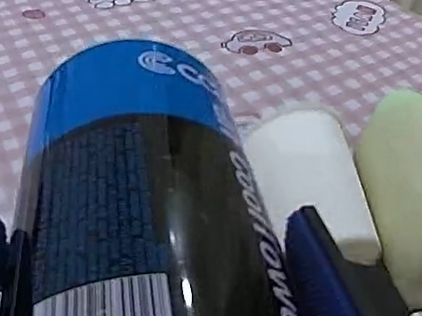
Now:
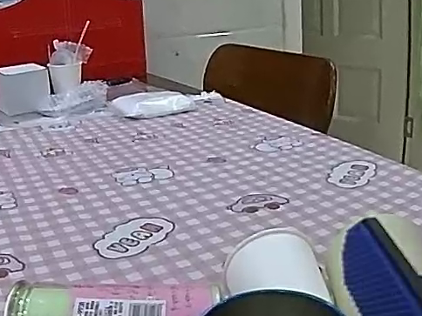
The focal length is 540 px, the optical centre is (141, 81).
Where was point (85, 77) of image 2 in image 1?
out of view
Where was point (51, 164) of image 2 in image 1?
out of view
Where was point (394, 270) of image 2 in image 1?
on the gripper
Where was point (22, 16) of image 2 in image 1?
out of view
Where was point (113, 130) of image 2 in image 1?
out of view
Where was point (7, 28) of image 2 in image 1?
out of view
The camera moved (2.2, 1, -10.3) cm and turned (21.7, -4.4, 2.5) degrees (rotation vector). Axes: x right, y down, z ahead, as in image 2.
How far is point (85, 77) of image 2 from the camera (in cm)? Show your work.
In image 1: out of view, so can't triangulate
Estimated depth ≈ 130.5 cm
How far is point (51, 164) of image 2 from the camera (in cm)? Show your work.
In image 1: out of view, so can't triangulate
Estimated depth ≈ 75.3 cm
